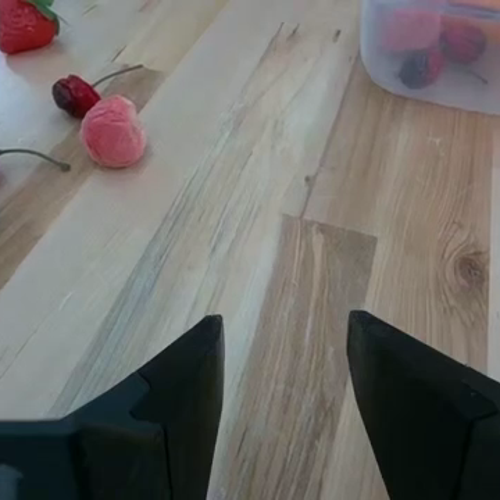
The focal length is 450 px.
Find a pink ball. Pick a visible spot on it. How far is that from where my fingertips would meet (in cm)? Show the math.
Where the fingertips would meet: at (283, 333), depth ≈ 11.0 cm
Pink ball: at (113, 134), depth ≈ 19.7 cm
Ahead = object depth - fingertip depth = 19.7 - 11.0 = 8.7 cm
Right of the fingertips ≈ -6.6 cm
Down from the fingertips ≈ -7.2 cm
Straight-line distance = √(ahead² + right² + down²) = √(8.7² + (-6.6)² + (-7.2)²) = 13.1 cm
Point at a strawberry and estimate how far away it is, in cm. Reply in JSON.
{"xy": [22, 29], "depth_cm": 26.0}
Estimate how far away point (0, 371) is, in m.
0.149
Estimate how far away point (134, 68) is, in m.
0.262
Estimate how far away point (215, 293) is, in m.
0.168
